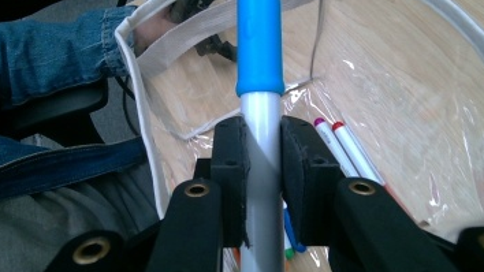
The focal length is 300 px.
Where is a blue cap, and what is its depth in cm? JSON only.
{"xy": [259, 49], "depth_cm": 11.5}
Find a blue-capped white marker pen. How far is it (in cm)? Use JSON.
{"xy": [259, 78], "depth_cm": 11.2}
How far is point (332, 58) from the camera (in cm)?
42.1
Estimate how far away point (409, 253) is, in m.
0.051
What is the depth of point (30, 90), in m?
0.420
